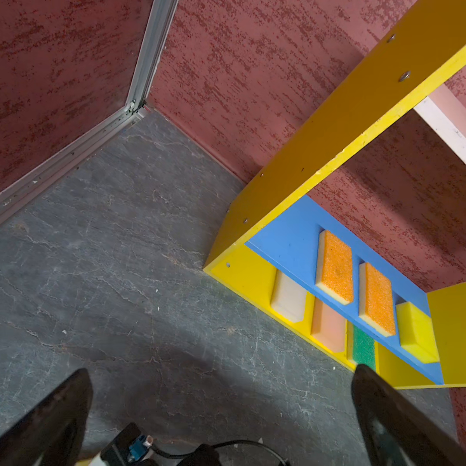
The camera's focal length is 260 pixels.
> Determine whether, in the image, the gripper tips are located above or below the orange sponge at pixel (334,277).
below
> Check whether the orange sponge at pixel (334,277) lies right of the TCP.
yep
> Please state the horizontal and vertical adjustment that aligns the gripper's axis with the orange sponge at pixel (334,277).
right 20.0 centimeters and down 18.3 centimeters
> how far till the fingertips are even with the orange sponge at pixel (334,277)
approx. 31.0 centimeters
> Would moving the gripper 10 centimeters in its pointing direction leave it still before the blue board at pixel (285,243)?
yep
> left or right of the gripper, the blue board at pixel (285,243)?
right
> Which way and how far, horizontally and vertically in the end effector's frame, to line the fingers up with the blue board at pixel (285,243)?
right 11.6 centimeters and down 13.7 centimeters
